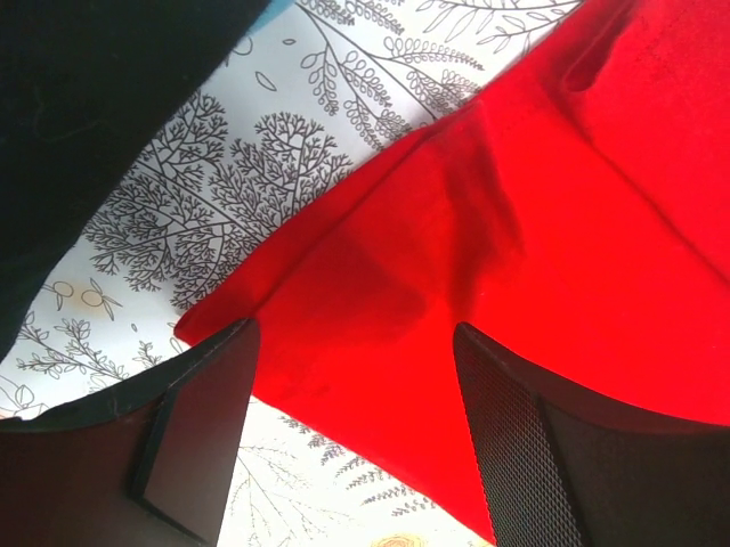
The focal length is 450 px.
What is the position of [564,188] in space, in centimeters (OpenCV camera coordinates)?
(6.8, -2.9, 14.4)

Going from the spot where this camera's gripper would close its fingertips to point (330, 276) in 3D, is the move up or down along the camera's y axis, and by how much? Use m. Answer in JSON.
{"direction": "up", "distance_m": 0.018}

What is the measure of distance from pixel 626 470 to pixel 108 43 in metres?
0.092

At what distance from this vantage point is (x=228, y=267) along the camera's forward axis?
0.149 m

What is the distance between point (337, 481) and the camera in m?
0.221

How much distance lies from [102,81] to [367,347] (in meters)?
0.126

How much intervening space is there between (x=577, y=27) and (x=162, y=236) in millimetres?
134

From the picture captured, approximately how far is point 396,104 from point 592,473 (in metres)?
0.102

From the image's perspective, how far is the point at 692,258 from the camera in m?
0.164

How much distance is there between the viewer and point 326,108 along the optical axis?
0.410 ft

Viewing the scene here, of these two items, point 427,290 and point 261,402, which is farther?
point 261,402

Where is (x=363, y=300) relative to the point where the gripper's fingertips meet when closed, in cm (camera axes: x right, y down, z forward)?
(0.4, -1.0, 1.0)

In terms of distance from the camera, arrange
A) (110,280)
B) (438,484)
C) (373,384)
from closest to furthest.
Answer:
(110,280), (373,384), (438,484)

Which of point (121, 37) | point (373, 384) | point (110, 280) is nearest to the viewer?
point (121, 37)

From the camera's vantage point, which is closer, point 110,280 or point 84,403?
point 84,403

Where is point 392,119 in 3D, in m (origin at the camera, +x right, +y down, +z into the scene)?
(0.011, -0.046, 0.128)

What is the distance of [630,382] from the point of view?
20.1cm

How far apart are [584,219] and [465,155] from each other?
5.1cm

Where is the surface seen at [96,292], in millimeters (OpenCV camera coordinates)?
(-87, 5, 149)

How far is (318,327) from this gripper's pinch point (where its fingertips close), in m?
0.019

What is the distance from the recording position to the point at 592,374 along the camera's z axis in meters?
0.195

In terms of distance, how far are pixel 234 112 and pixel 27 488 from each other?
100 mm

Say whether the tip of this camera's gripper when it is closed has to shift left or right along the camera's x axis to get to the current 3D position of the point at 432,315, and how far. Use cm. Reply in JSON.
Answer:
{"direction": "right", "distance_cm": 3.0}

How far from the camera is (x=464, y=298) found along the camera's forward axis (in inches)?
6.43

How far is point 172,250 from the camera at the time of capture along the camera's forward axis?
143mm

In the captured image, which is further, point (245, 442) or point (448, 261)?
point (245, 442)

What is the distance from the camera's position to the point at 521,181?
0.141 metres
